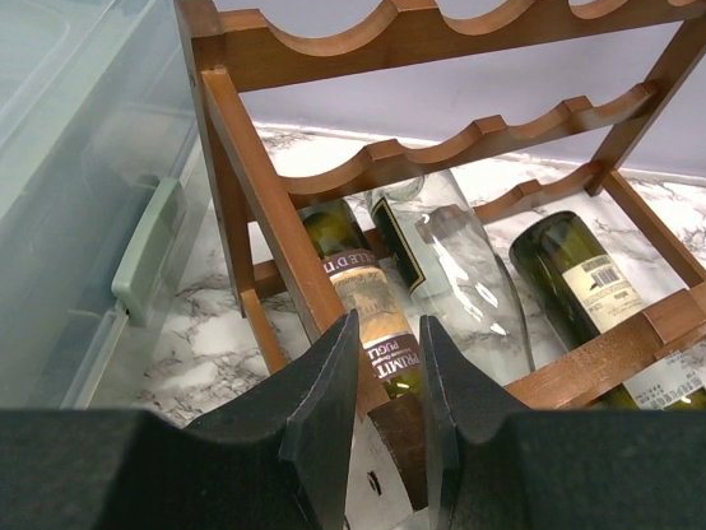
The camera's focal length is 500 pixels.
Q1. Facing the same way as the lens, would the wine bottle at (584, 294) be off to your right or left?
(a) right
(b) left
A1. a

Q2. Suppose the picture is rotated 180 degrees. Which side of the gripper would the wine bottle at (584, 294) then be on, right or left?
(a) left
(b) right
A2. a

